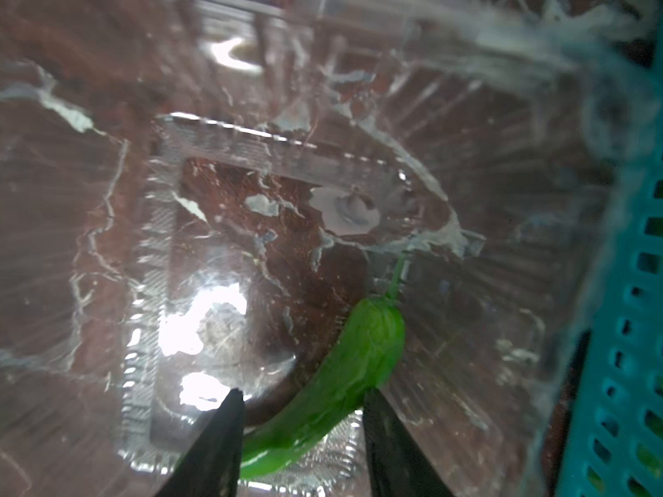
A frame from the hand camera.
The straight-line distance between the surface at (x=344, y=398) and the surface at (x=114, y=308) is 9.7 centimeters.
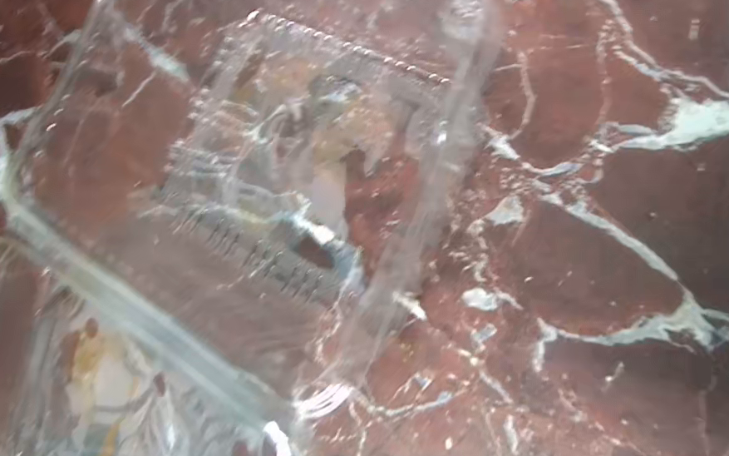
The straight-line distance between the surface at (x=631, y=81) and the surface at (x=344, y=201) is 12.5 centimeters.
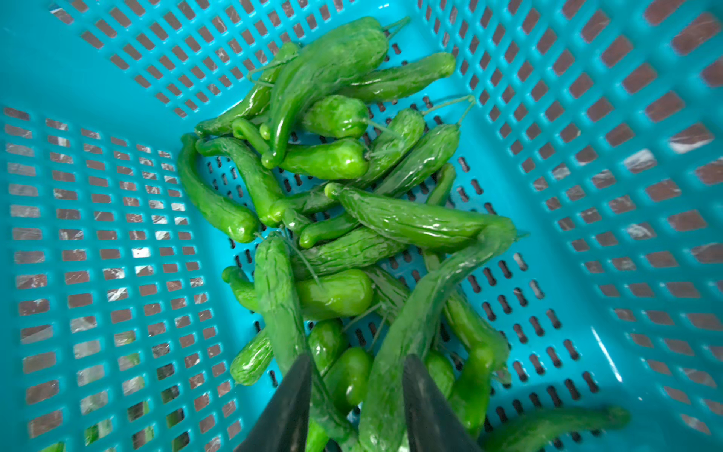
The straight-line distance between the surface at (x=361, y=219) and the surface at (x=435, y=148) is 6.0 centimeters.
